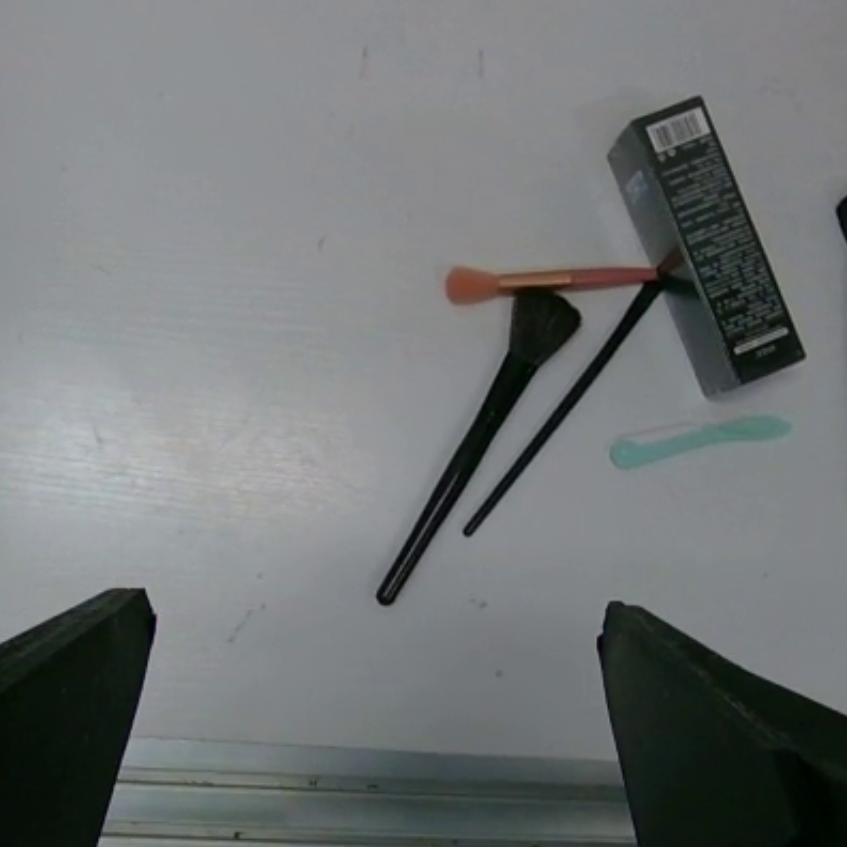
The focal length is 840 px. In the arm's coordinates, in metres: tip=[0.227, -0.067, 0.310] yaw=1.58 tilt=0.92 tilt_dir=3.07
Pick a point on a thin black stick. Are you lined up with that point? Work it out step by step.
Thin black stick: pixel (649, 294)
Spot straight below the gripper: (337, 568)
Gap right in the picture: about 0.170 m
Gap up in the picture: about 0.152 m
Picture right, in the arm's axes = (cos(yaw), sin(yaw)) = (cos(1.58), sin(1.58)) = (-0.009, 1.000)
Picture up, in the arm's axes = (-sin(yaw), cos(yaw)) = (-1.000, -0.009)
Move = gap right * picture right + gap up * picture up = 0.170 * (-0.009, 1.000) + 0.152 * (-1.000, -0.009) = (-0.154, 0.169) m
Target = tip + move = (0.227, -0.067) + (-0.154, 0.169) = (0.073, 0.102) m
Distance to move = sqrt((-0.154)^2 + 0.169^2) = 0.229 m
Lined up (within 0.02 m)? 0.229 >= 0.02, so no
